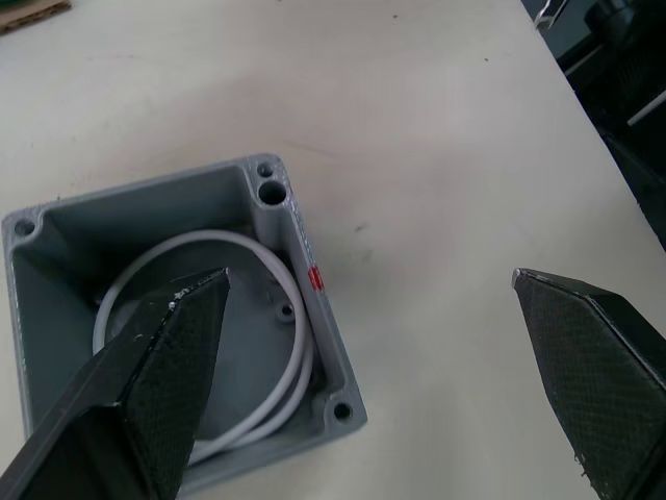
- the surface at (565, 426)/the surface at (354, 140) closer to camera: The surface at (565, 426)
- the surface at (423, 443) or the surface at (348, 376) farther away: The surface at (423, 443)
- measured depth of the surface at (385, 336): 5.6 inches
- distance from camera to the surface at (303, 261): 4.2 inches
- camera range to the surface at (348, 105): 7.0 inches
